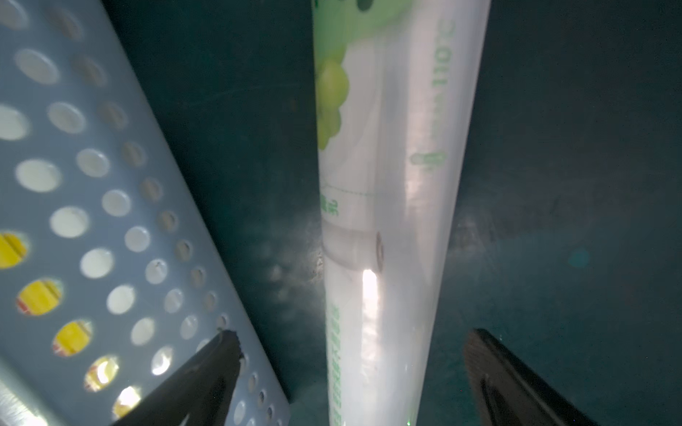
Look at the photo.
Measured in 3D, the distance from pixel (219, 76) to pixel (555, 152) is 14.8 centimeters.
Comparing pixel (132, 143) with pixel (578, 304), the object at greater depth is pixel (578, 304).
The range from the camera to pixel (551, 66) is 9.0 centimeters.
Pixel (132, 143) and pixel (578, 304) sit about 22.2 centimeters from each other.
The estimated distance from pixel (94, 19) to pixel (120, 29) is 1.5 centimeters.
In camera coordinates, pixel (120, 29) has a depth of 10.7 centimeters.
